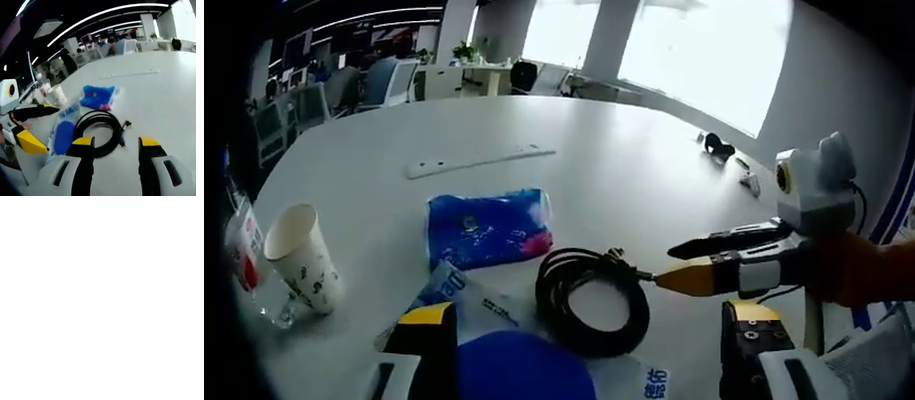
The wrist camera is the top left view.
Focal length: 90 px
From the viewpoint, point (50,71) is farther than point (113,127) by approximately 3.469 meters.
Measured from the camera, the closer of the tissue pack @ (96,97) and the bag @ (64,134) is the bag.
Relative to the camera, point (61,40) sits at a depth of 4.144 meters.
